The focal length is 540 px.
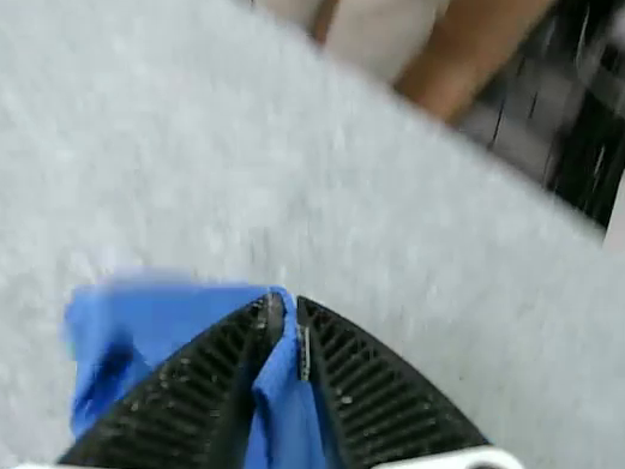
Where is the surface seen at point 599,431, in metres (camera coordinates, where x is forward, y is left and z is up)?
(0.404, -0.209, -0.143)

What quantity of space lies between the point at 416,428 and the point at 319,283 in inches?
12.57

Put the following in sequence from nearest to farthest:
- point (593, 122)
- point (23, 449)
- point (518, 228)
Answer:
point (23, 449)
point (518, 228)
point (593, 122)

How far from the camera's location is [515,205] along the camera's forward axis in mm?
473

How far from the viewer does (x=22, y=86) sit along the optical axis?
0.429 metres

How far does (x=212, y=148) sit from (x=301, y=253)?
0.114 m

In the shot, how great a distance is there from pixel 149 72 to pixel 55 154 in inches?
4.18

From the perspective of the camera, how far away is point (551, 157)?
1.382 meters

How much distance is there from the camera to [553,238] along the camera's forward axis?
467mm

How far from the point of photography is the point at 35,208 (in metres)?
0.392

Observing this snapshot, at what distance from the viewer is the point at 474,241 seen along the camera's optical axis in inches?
17.71

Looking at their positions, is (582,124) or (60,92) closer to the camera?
(60,92)

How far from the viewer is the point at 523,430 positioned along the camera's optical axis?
0.393 meters

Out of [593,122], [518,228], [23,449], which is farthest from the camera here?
[593,122]

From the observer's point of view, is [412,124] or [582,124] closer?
[412,124]

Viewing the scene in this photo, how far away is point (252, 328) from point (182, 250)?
29.0 cm

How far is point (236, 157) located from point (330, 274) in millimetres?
122

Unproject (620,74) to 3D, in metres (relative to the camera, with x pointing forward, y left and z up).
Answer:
(1.422, -0.804, 0.416)

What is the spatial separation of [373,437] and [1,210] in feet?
1.242

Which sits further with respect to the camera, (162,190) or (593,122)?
(593,122)

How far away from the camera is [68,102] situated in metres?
0.433

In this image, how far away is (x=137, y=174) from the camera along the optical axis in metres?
0.418

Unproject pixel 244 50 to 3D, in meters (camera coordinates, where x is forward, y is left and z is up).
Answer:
(0.490, 0.062, 0.166)
